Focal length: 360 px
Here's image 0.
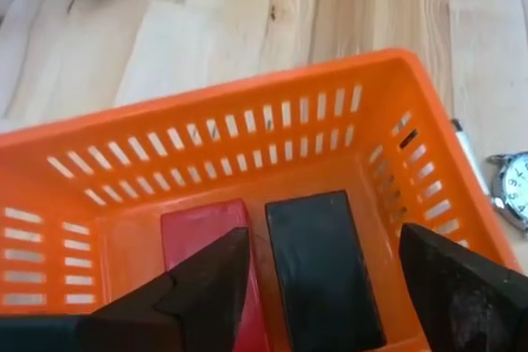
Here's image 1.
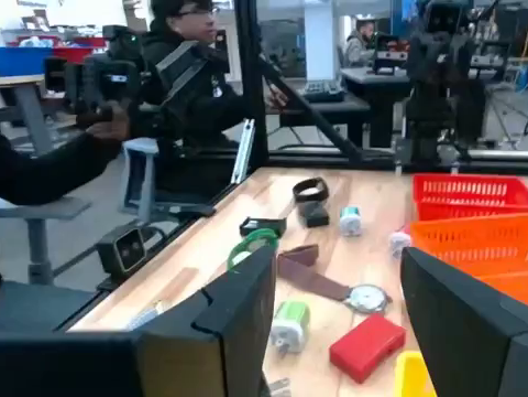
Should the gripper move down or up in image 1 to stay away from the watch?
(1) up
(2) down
(1)
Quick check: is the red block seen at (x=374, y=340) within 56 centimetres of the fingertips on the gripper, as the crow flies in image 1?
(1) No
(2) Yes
(2)
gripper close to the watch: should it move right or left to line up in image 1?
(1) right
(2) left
(1)
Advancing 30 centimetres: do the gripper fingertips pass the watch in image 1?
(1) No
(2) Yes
(2)
